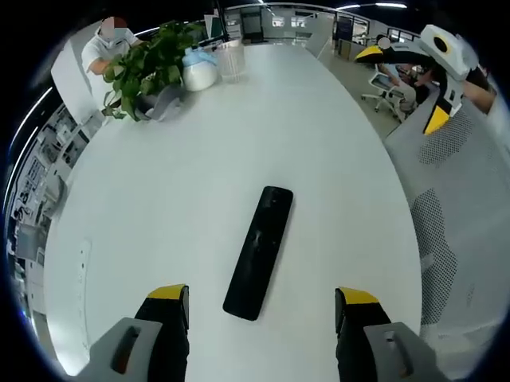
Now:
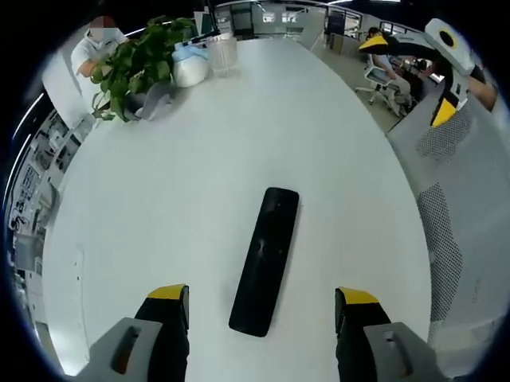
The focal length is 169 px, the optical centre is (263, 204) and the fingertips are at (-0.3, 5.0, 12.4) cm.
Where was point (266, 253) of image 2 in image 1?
[261, 243]
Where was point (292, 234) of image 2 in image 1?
[285, 228]
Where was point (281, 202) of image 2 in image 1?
[276, 199]
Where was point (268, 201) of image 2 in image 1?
[265, 198]
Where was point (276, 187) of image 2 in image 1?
[273, 186]
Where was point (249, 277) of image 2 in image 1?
[244, 269]
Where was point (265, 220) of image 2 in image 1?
[261, 215]
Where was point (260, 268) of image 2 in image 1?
[255, 258]
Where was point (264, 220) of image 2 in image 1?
[261, 215]
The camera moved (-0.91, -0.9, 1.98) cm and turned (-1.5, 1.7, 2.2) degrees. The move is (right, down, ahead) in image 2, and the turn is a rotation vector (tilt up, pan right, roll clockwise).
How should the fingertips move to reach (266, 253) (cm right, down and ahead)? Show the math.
Match in image 1: (261, 243)
Lens distortion: small
Without the rotation = (261, 243) rotated by (1.5, -1.7, -2.2) degrees = (257, 239)
Disparity in y = 239 - 253 = -14 px
Pixels from centre = 239 - 204 = 35 px
Depth = (focal length · move down - pixels from centre · move ahead) / disparity = (169 · (-0.9) - 35 · 1.98) / (-14) = (-152.1 - 69.3) / (-14) = -221.4 / (-14) = 15.8 cm
Right of the camera = (x - centre x) · depth / focal length = (266 - 263) · 15.8 / 169 = 0.3 cm
Down from the camera = (y - centre y) · depth / focal length = (253 - 204) · 15.8 / 169 = 4.6 cm
Offset = (right, down, depth) - fingertips = (0.3, 4.6, 15.8) - (-0.3, 5.0, 12.4) = (0.6, -0.4, 3.4) cm
Would the fingertips close on that exact spot? no
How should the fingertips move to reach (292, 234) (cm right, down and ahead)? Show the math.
Match in image 1: (285, 228)
Lens distortion: small
Without the rotation = (285, 228) rotated by (1.5, -1.7, -2.2) degrees = (281, 223)
Disparity in x = 281 - 292 = -11 px
Pixels from centre = 281 - 263 = 18 px
Depth = (focal length · move right - pixels from centre · move ahead) / disparity = (169 · (-0.91) - 18 · 1.98) / (-11) = (-153.79 - 35.64) / (-11) = -189.43 / (-11) = 17.2 cm
Right of the camera = (x - centre x) · depth / focal length = (292 - 263) · 17.2 / 169 = 3.0 cm
Down from the camera = (y - centre y) · depth / focal length = (234 - 204) · 17.2 / 169 = 3.1 cm
Offset = (right, down, depth) - fingertips = (3.0, 3.1, 17.2) - (-0.3, 5.0, 12.4) = (3.3, -1.9, 4.8) cm
Would the fingertips close on that exact spot? no
